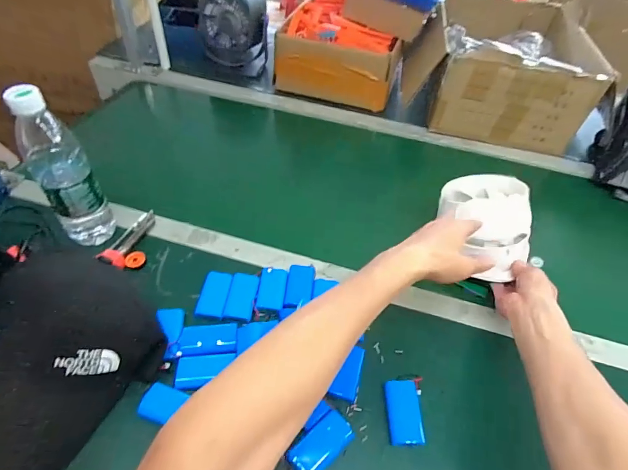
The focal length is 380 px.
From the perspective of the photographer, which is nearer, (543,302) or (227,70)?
(543,302)

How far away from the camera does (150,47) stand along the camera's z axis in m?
0.956

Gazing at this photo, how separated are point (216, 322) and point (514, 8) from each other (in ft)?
3.377

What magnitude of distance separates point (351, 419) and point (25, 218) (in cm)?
49.5

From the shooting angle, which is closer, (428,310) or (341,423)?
(341,423)

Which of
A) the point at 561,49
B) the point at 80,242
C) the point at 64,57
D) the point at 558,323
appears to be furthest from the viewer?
the point at 64,57

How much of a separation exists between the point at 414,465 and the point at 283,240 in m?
0.608

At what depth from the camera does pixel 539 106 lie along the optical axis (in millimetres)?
724

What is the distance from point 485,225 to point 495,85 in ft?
1.069

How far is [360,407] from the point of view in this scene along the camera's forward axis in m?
0.431

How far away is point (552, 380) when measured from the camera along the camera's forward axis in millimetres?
354

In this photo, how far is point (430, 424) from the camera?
1.414 feet

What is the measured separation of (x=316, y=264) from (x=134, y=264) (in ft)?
0.848

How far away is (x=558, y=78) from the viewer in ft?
2.228

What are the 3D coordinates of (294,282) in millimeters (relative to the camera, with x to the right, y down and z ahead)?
(-27, 67, 530)

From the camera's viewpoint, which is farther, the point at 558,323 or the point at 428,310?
the point at 428,310

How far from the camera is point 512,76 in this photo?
0.698m

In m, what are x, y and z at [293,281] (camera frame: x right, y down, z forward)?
(-0.028, 0.066, 0.531)

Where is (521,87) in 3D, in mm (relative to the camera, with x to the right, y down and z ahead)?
(391, -278, 708)

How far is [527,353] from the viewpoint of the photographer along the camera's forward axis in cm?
39.7

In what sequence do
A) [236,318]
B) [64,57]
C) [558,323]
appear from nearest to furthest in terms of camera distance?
[558,323], [236,318], [64,57]

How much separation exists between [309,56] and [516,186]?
0.525 meters

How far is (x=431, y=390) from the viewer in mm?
454
